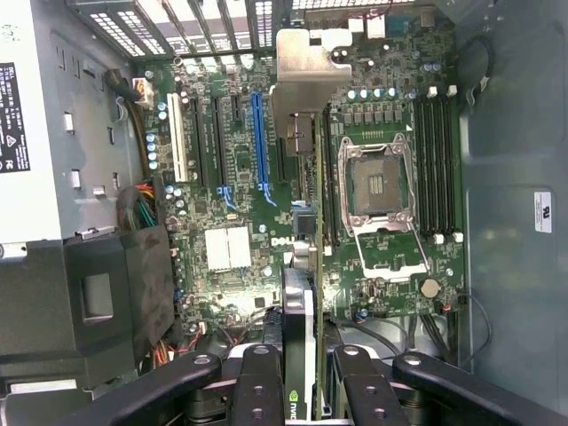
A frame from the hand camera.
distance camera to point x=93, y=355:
23.0 centimeters
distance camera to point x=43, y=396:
23.5 centimeters
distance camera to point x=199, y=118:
35.1 centimeters
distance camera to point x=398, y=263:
37.1 centimeters
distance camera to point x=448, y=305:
36.0 centimeters
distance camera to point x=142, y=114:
35.0 centimeters
